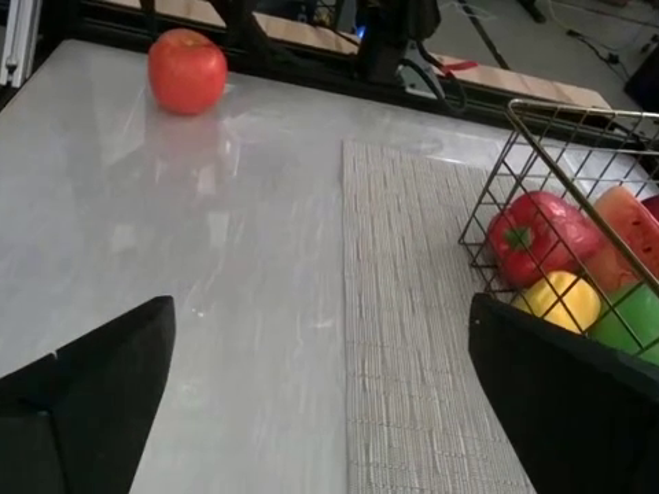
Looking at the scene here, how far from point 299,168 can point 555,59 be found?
3519 millimetres

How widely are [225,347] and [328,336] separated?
0.071 meters

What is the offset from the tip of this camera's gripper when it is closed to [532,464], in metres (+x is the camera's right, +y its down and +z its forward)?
(0.038, 0.024, -0.022)

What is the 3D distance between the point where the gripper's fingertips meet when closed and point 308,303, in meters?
0.215

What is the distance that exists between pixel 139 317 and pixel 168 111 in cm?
38.8

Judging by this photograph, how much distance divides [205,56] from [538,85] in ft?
1.738

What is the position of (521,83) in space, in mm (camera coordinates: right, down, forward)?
(282, -244, 685)

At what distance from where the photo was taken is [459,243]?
409mm

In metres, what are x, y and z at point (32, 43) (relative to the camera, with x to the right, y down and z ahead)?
(-0.287, -0.197, 0.400)

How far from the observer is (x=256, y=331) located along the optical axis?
296 millimetres

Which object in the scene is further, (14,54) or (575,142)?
(575,142)

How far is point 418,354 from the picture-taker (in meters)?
0.319

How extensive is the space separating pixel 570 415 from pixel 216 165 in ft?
1.184

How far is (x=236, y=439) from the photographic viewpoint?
24.7 centimetres

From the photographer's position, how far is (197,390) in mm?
259

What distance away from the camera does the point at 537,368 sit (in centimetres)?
8.5

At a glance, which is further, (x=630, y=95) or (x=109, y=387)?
(x=630, y=95)

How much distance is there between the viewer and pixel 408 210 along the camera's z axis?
42.3 centimetres

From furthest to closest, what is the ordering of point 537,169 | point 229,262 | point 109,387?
point 537,169
point 229,262
point 109,387

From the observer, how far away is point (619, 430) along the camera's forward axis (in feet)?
0.224

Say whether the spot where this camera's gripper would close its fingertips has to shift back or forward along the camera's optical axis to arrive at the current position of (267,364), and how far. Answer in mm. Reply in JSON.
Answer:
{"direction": "forward", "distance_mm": 173}

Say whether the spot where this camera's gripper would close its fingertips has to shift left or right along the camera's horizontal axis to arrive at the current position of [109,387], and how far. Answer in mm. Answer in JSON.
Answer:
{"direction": "left", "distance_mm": 37}

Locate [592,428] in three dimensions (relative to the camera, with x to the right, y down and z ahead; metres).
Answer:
(0.041, 0.028, 0.073)

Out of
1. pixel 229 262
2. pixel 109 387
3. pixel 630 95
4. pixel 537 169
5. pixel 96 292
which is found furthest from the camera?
pixel 630 95

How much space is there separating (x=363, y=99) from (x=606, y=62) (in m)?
3.796

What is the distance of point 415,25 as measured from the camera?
49.2cm

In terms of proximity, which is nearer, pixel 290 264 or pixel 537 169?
pixel 290 264
